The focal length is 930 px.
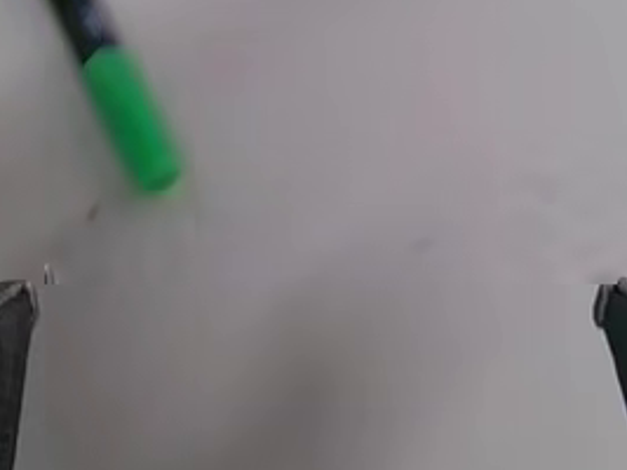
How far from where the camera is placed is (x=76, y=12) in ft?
0.707

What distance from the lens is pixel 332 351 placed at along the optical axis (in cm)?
19.6

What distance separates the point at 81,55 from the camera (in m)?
0.213

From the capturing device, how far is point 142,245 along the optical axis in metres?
0.197

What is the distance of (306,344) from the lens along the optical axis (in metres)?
0.196

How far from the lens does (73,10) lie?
0.707 ft

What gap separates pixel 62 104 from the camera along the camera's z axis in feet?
0.683

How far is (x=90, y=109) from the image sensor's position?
21.0cm

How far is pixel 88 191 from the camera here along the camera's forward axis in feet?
0.654
